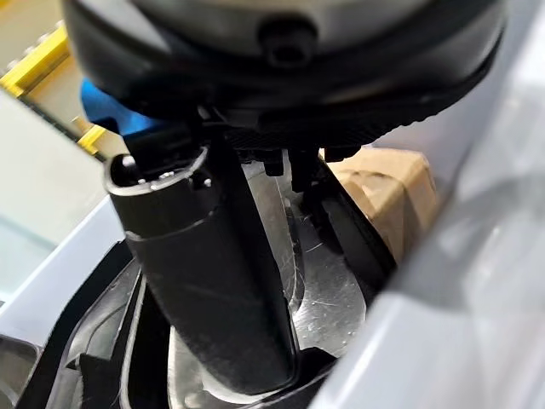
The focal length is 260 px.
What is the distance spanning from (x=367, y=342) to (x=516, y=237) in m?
0.080

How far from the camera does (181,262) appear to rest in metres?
0.062

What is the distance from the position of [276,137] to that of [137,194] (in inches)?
1.49

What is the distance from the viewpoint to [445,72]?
0.176ft

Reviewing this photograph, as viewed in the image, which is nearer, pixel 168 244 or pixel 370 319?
pixel 168 244

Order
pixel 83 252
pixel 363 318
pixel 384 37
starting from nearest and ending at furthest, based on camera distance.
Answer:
1. pixel 384 37
2. pixel 363 318
3. pixel 83 252

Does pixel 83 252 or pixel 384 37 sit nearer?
pixel 384 37

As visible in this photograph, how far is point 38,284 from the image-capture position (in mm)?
311

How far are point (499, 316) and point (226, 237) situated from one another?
0.295 feet

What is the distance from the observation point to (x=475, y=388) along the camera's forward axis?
0.214 feet

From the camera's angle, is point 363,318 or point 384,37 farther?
point 363,318

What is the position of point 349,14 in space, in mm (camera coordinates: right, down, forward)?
(14, -35, 45)

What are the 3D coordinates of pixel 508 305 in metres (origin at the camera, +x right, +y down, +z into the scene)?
(0.080, 0.031, 0.085)

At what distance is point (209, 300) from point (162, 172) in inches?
1.38

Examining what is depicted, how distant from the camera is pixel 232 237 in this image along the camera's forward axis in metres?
0.062

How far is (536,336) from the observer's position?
0.284ft

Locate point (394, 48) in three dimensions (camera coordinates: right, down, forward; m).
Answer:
(0.023, -0.031, 0.048)

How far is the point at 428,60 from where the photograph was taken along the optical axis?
0.051m

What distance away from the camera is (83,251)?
329 mm

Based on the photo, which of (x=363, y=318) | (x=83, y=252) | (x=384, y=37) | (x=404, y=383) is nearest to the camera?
(x=384, y=37)

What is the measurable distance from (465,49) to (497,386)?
8.2 cm

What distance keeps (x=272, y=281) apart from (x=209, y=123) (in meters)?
0.046

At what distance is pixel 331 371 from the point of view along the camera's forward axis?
0.272ft
